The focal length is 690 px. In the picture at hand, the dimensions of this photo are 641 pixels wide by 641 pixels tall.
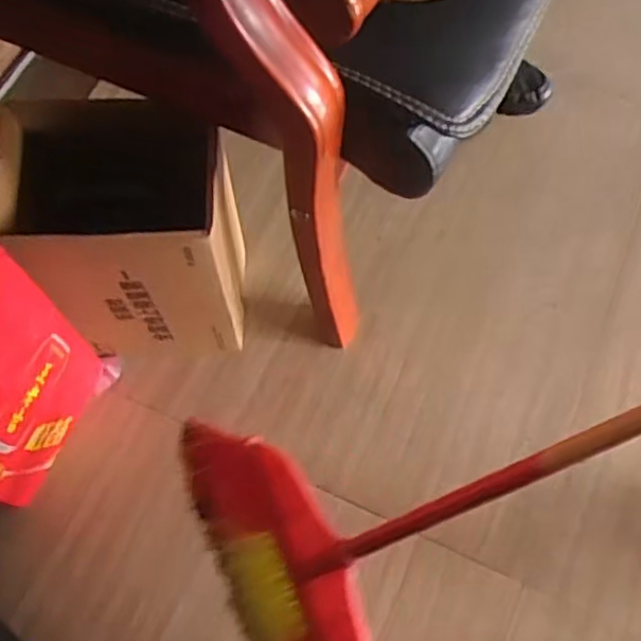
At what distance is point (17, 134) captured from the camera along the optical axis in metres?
0.66

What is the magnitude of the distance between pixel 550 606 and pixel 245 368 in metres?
0.49

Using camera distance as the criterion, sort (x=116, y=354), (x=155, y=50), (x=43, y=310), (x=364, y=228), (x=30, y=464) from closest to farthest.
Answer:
(x=155, y=50) < (x=43, y=310) < (x=30, y=464) < (x=116, y=354) < (x=364, y=228)

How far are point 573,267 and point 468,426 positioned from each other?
0.980 ft

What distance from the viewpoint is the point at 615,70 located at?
114.0 centimetres

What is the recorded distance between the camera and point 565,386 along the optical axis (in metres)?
0.98

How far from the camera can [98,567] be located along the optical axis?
2.822 feet

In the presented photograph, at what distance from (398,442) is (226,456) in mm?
275

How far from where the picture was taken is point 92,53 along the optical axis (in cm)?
64.2

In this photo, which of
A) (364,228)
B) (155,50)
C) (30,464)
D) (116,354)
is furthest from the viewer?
(364,228)

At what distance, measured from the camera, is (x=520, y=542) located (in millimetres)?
887

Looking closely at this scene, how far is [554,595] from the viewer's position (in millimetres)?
876

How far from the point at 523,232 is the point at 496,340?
172 mm

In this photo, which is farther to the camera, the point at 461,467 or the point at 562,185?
the point at 562,185

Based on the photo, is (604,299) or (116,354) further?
(604,299)

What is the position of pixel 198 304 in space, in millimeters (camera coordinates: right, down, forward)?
(-139, -18, 796)

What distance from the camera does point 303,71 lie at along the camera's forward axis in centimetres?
55.3

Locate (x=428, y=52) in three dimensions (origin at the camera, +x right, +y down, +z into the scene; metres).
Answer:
(0.092, -0.229, 0.582)

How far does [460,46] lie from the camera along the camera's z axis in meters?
0.59

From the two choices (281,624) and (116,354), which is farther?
(116,354)

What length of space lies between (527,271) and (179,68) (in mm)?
617

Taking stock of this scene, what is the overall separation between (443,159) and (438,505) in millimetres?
321

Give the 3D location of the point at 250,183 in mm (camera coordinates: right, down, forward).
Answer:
(-92, -180, 906)
